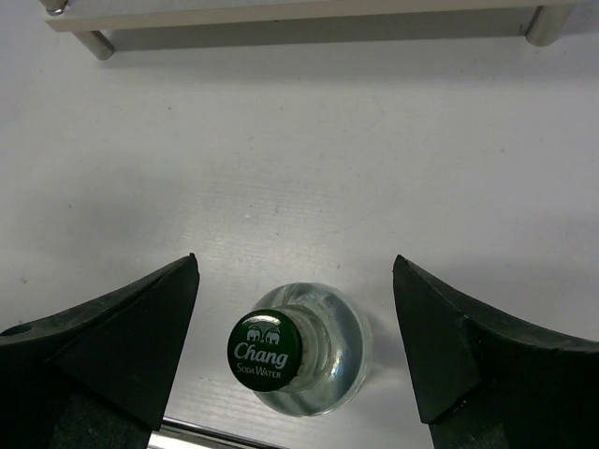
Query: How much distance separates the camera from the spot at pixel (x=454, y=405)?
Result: 3.4 inches
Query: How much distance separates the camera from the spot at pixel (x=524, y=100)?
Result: 12.0 inches
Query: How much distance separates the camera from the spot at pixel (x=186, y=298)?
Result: 5.5 inches
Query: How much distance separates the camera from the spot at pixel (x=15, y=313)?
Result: 13.8 inches
